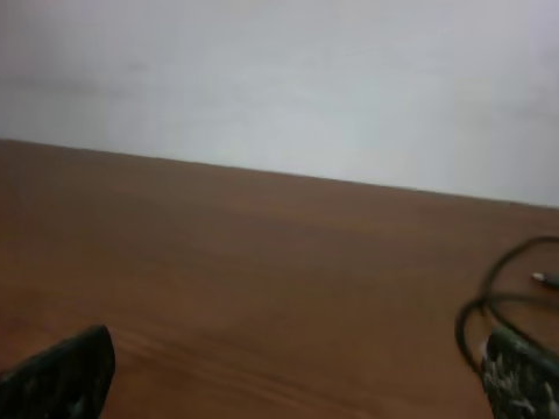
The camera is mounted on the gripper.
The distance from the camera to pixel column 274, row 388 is 29 cm.
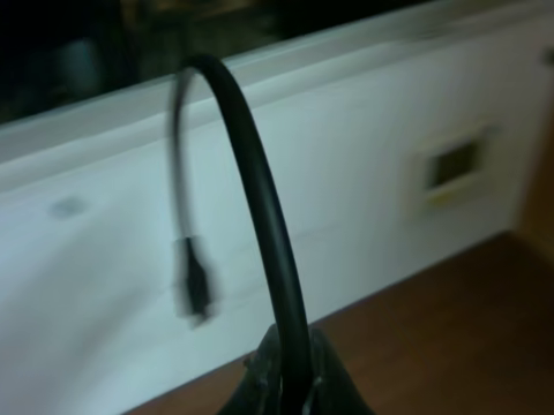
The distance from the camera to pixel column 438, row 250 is 59 cm.
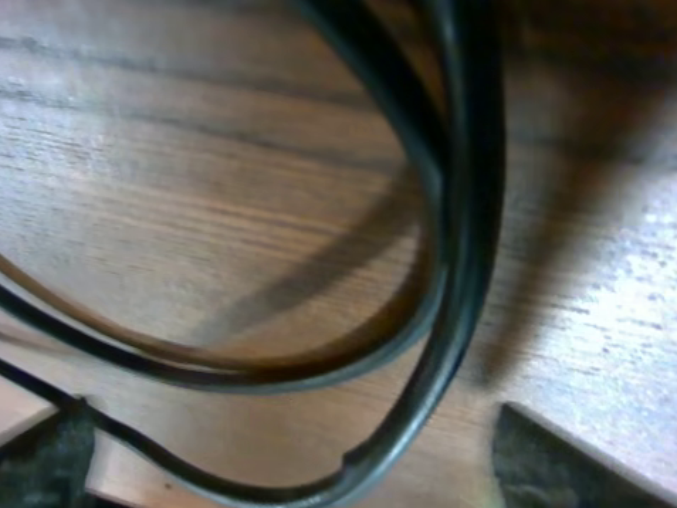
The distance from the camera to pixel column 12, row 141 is 8 cm.
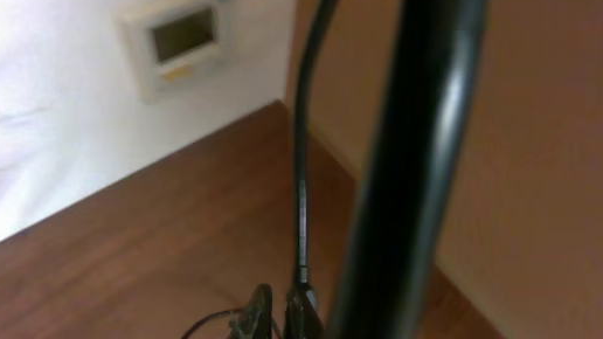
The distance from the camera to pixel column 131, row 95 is 45 cm.
